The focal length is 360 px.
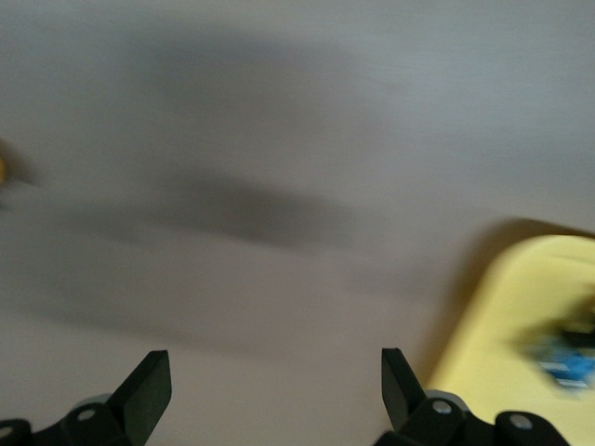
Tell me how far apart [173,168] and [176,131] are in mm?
25

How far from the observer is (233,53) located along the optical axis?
0.214 meters

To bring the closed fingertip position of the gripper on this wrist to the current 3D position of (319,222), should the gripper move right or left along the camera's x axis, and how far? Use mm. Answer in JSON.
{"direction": "right", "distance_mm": 25}

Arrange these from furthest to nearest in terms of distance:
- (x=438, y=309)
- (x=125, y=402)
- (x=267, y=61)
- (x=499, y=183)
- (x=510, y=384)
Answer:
(x=510, y=384) → (x=438, y=309) → (x=499, y=183) → (x=267, y=61) → (x=125, y=402)

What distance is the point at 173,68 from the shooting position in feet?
0.720

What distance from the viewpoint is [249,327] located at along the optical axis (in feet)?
0.962

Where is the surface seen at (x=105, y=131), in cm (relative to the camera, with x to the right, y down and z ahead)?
(-12.9, -6.2, 23.7)

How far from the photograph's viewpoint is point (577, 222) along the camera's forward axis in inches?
9.56

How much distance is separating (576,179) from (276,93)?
202 millimetres

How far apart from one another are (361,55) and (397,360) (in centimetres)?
16.9

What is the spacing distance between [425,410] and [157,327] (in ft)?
0.823

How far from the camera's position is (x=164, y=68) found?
22.0 cm

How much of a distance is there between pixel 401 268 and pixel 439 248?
31mm

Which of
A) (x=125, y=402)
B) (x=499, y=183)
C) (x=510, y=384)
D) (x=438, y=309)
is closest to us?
(x=125, y=402)

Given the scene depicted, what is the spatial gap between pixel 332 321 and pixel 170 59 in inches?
8.58

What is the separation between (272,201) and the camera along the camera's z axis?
0.250 metres

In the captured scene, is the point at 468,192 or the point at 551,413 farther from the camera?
the point at 551,413

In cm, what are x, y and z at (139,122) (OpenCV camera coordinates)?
(-10.4, -6.7, 23.3)

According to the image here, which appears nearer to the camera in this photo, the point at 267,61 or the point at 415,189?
the point at 267,61

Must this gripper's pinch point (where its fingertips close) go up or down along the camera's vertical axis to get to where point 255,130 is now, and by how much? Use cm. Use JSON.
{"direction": "up", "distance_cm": 12.0}

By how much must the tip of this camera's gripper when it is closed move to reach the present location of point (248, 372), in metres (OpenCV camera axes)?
(-0.034, 0.069, 0.148)

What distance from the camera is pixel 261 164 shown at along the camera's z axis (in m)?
0.240

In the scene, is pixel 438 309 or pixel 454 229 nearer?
pixel 454 229

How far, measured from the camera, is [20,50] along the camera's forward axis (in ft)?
0.722

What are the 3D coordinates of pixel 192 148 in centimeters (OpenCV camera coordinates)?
(-7.1, -5.1, 23.8)

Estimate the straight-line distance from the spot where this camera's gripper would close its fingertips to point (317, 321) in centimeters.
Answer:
12.7

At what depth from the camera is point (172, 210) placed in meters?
0.256
